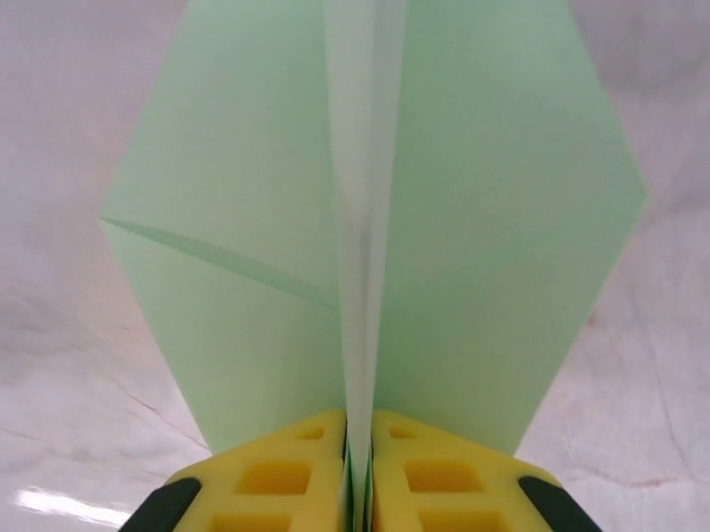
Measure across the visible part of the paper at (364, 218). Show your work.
Real span ≈ 11.8 cm
Opposite edges: (146, 106), (577, 329)
Span in pixels = sqrt((577 - 146)^2 + (329 - 106)^2) = 485 px
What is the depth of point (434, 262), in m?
0.089
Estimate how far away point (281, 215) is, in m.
0.098
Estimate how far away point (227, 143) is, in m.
0.098
